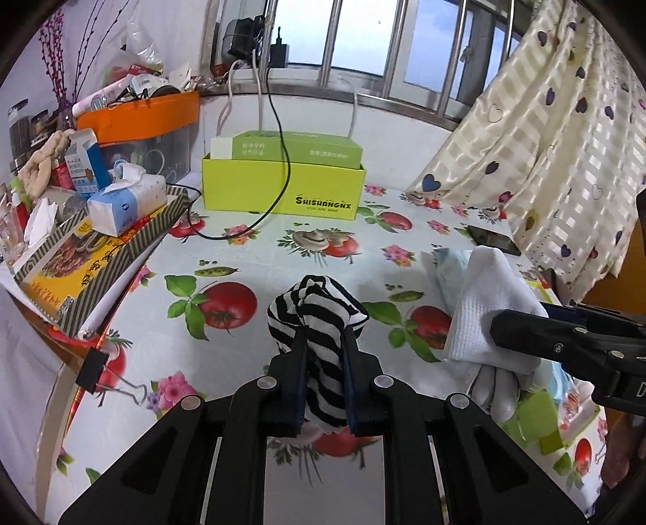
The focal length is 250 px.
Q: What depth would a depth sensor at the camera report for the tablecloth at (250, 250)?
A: 33.3 centimeters.
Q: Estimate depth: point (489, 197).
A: 53.1 centimeters.
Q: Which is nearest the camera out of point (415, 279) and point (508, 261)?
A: Point (415, 279).
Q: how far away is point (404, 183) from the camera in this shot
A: 56.8 centimeters.
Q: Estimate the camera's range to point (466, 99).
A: 48.0 centimeters.
